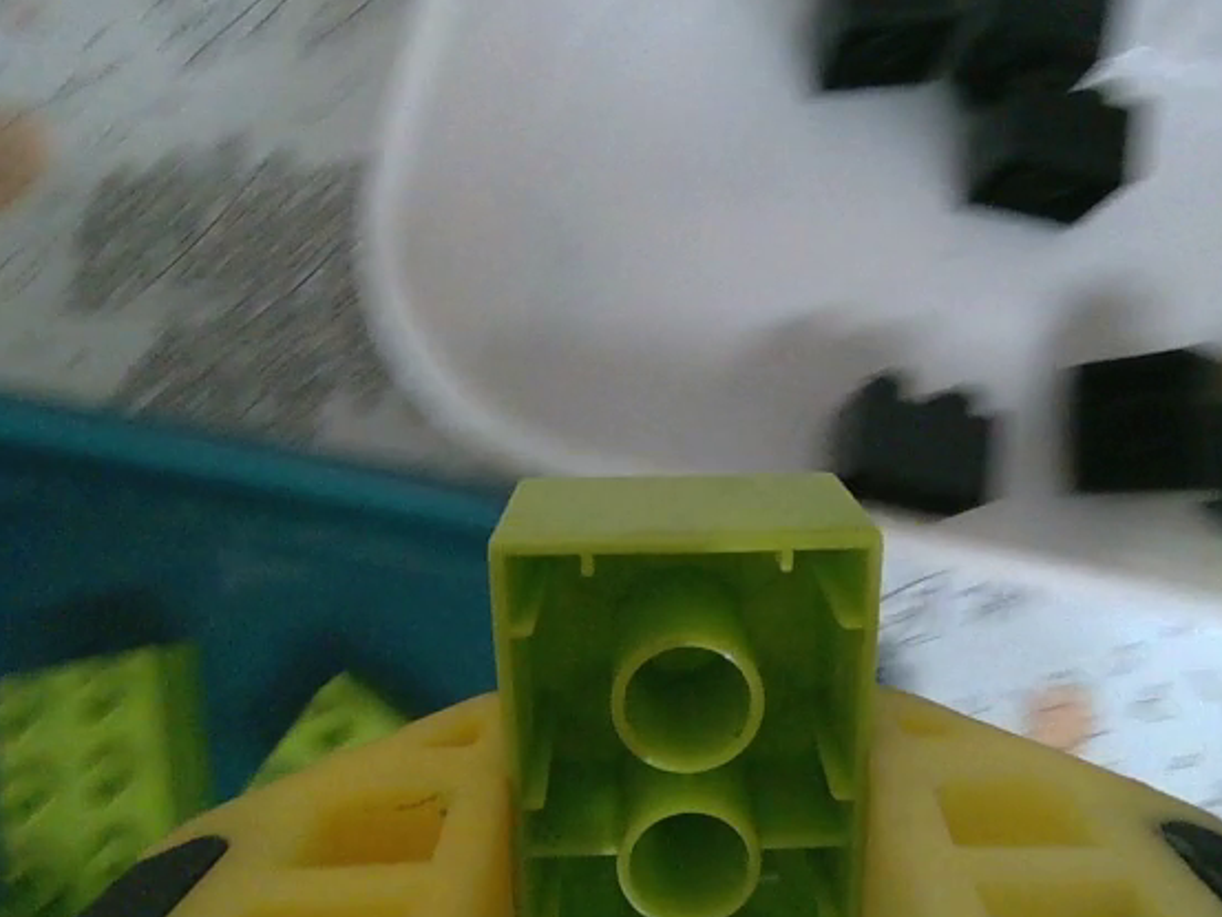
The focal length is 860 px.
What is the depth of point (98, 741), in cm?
17.3
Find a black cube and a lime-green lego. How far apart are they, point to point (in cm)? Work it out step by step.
Black cube: pixel (885, 20), depth ≈ 19.5 cm
Lime-green lego: pixel (690, 619), depth ≈ 7.9 cm
Offset across the image ≈ 11.9 cm
Depth offset = 19.5 − 7.9 = 11.6 cm
Distance = √(offset across the image² + depth offset²) = √(11.9² + 11.6²) = 16.6 cm
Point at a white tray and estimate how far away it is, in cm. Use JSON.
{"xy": [646, 253], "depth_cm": 21.6}
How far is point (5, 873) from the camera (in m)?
0.17
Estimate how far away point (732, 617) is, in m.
0.08
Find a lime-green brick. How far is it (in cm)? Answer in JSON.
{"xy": [345, 717], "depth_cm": 17.6}
